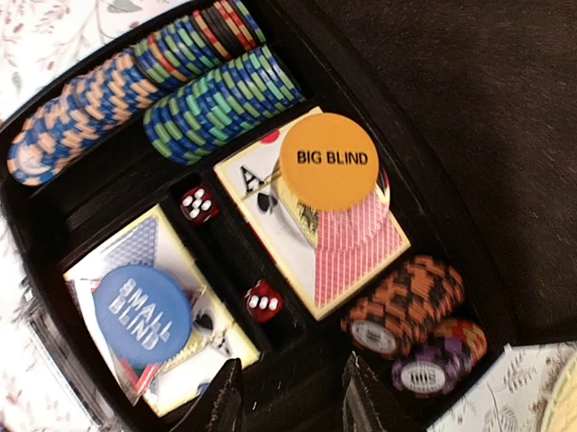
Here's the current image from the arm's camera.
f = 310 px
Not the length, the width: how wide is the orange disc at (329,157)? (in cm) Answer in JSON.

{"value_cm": 4.8}

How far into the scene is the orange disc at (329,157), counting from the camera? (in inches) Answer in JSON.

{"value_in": 5.6}

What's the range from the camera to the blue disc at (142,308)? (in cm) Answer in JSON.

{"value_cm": 12.0}

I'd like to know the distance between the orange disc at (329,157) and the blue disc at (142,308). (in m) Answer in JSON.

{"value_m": 0.109}

